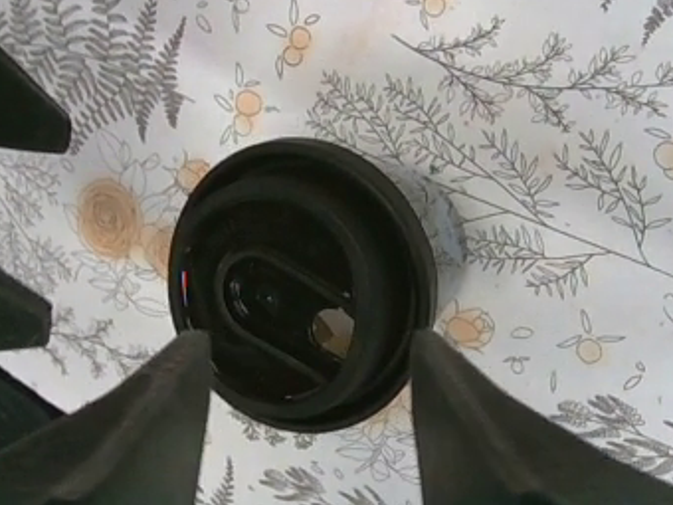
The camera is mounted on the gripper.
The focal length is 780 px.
How far must the end effector move forward until its tips are level with the black lid in cm? Roughly is fine. 5 centimeters
pointing line of jaws within 2 centimeters of the black lid
Reply YES or NO. NO
